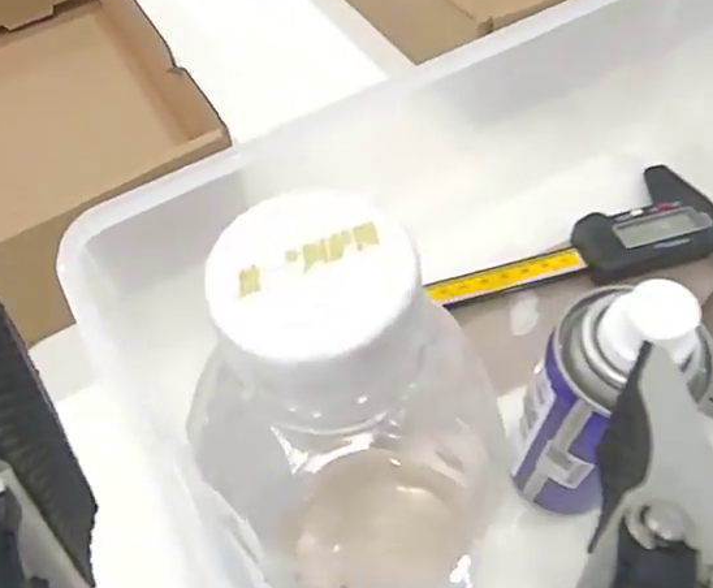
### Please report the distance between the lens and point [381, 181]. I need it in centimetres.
27.5 cm.

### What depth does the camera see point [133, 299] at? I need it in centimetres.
23.5 cm.

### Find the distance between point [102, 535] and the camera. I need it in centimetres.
24.8 cm.

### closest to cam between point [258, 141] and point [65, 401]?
Point [258, 141].

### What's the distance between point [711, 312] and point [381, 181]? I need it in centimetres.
14.0 cm.

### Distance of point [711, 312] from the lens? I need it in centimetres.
22.7 cm.

